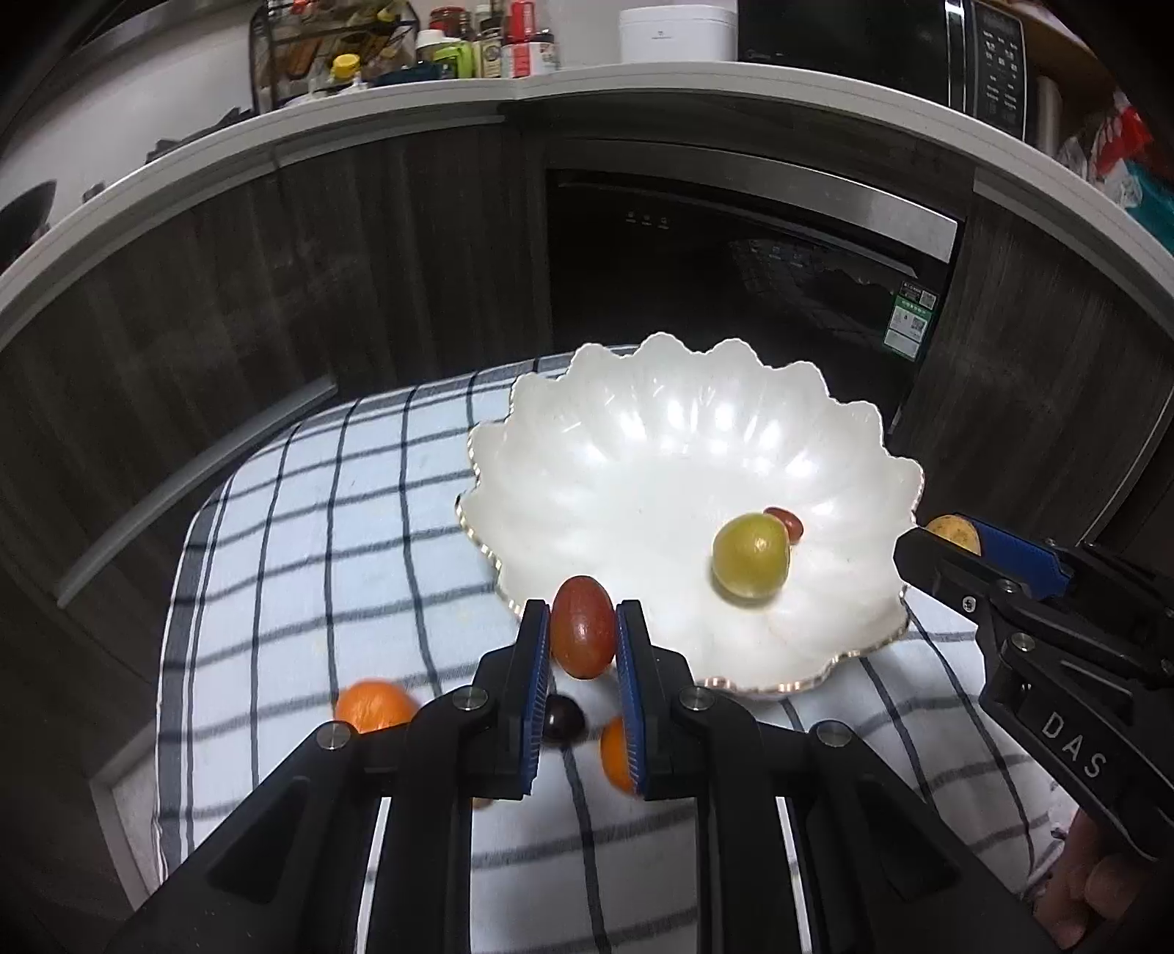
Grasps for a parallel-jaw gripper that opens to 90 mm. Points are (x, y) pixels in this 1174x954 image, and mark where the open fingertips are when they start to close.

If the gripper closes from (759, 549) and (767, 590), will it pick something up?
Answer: No

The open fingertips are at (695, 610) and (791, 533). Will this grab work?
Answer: Yes

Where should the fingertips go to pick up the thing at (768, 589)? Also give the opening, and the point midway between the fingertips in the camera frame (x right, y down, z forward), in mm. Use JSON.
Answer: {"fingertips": [[693, 547], [798, 592]], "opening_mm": 68, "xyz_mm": [95, 41, 244]}

